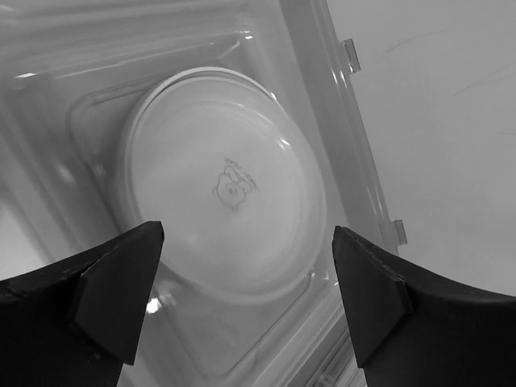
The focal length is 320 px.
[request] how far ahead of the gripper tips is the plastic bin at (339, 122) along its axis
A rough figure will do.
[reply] Around 293mm to go.
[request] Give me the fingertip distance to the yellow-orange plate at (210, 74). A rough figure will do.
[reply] 177mm from the fingertips.
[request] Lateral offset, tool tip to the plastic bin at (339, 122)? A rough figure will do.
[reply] Best guess: 121mm right.
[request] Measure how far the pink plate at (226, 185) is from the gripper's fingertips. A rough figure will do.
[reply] My estimate: 137mm.
